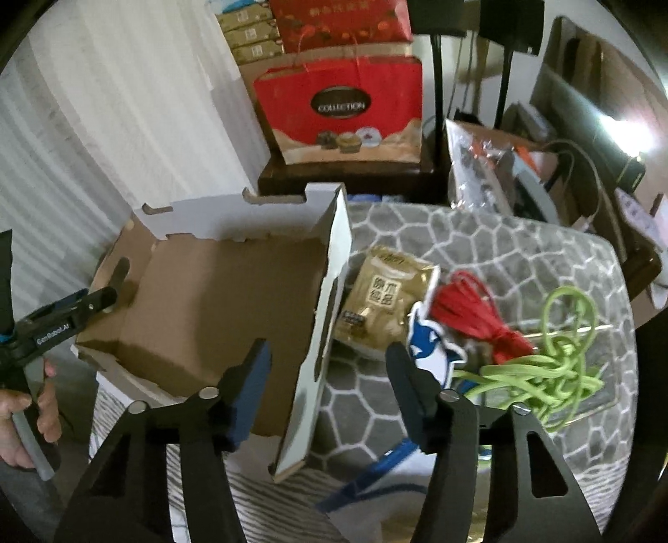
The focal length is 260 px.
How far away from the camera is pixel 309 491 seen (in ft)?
0.429

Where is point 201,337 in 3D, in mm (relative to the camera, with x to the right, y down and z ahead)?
(-113, 54, 205)

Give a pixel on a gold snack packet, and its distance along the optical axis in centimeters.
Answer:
(384, 297), 16.8 centimeters

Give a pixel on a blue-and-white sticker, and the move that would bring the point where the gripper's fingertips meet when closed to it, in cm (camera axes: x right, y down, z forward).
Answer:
(430, 347), offset (6.4, 0.8, 2.2)

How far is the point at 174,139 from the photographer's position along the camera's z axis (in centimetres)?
31.6

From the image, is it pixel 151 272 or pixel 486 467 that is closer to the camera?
pixel 486 467

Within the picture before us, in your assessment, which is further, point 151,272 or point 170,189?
point 170,189

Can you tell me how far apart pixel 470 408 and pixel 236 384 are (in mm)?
79

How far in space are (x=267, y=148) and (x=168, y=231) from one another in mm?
458

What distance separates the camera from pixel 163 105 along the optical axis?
0.272 m

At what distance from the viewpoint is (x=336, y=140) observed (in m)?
0.507

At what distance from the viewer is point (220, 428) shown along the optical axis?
0.063 m

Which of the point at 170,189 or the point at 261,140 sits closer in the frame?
the point at 170,189

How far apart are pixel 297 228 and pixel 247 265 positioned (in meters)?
0.058

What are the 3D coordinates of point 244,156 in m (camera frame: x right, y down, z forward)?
(-0.200, -0.286, 0.544)

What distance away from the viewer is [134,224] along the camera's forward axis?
24.0 cm

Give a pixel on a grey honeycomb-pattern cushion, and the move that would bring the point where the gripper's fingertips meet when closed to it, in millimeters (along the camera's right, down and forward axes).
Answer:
(480, 251), offset (130, -59, 63)

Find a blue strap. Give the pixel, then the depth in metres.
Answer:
[376, 472], 0.130 metres

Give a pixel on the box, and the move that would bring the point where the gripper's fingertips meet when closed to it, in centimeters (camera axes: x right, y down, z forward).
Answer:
(217, 293), offset (-10.3, -2.2, 9.4)

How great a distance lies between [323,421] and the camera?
15.6cm

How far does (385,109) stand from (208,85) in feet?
1.264

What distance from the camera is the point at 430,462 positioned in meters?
0.126
